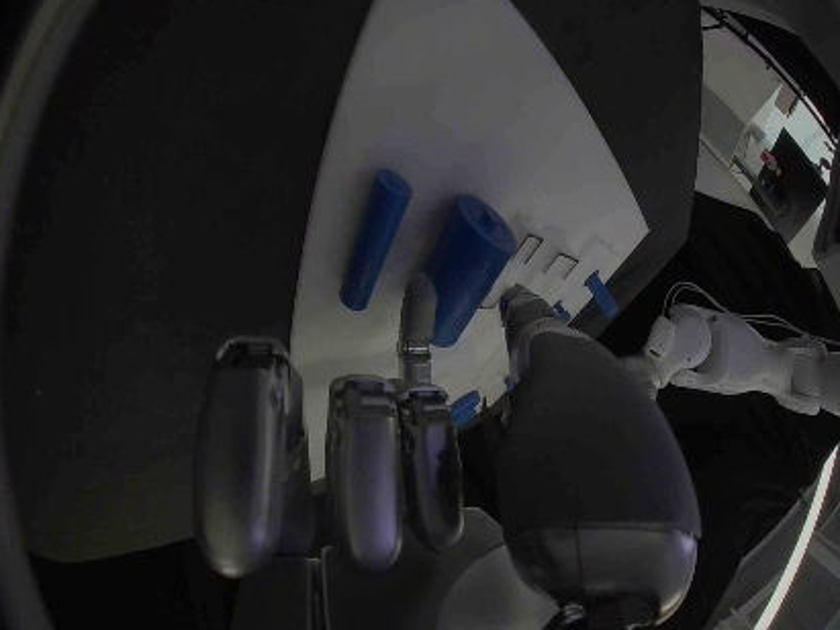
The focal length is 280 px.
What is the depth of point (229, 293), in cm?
9.1
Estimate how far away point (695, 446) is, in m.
0.854
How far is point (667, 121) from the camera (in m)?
0.161
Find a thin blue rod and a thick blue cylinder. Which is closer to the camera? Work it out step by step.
Thin blue rod: at (377, 234), depth: about 9.3 cm
Thick blue cylinder: at (469, 266), depth: about 11.5 cm
Comparison: 9.3 < 11.5
Answer: thin blue rod
